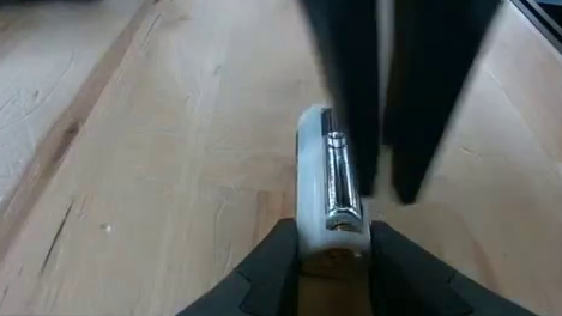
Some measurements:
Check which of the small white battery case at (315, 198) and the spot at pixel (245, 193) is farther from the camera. the spot at pixel (245, 193)
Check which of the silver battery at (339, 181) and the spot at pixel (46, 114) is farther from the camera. the spot at pixel (46, 114)
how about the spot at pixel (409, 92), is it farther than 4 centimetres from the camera yes
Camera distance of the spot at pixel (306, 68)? 17.8 centimetres
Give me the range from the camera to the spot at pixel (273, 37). 19.5 centimetres
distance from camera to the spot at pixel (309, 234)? 9.6 centimetres
